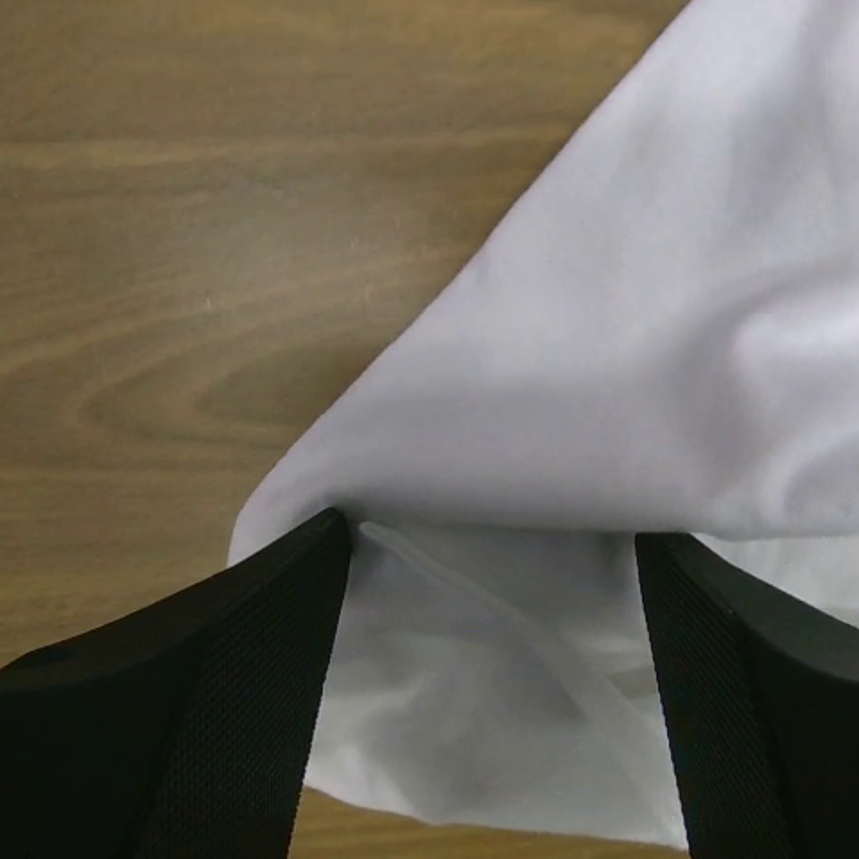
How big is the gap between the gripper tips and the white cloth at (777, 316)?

7.3 centimetres away.

